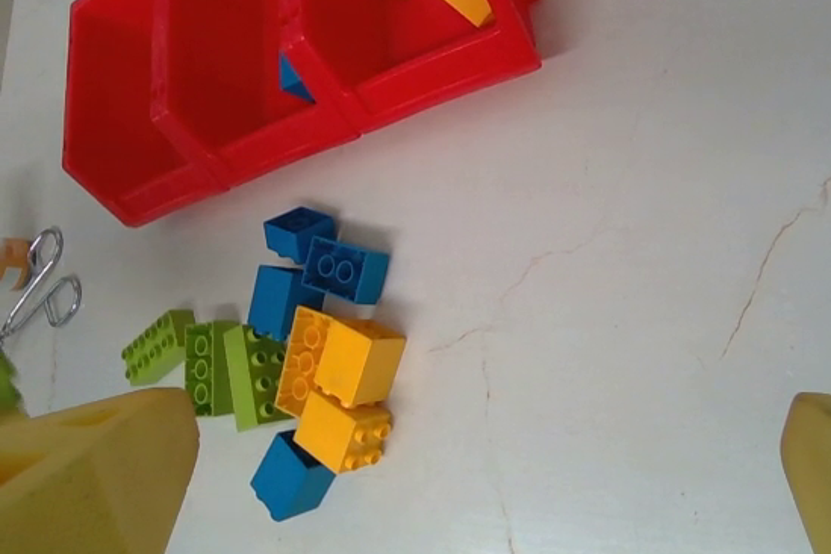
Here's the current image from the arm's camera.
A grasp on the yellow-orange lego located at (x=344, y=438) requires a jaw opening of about 34 millimeters.
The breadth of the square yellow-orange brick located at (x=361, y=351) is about 43 millimeters.
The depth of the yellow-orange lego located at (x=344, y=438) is 321 millimeters.
